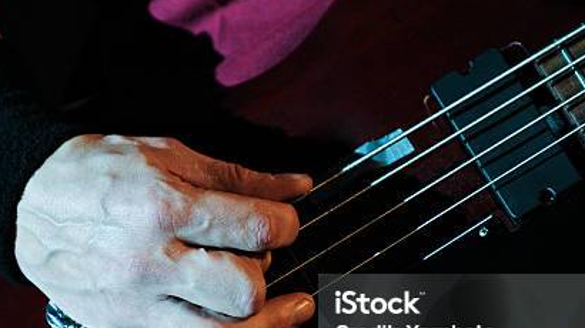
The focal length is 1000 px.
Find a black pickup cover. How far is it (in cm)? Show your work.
Location: (502, 126)
Opposite edges: (465, 73), (548, 196)
Size in pixels = sqrt((548 - 465)**2 + (196 - 73)**2) = 148 px
Actual size ~ 9.1 cm
Distance from the camera = focal length * actual size / size in pixels = 1000 * 9.1 / 148 = 61.5 cm
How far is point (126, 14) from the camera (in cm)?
81.0
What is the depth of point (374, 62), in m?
0.657
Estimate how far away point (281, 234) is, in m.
0.573
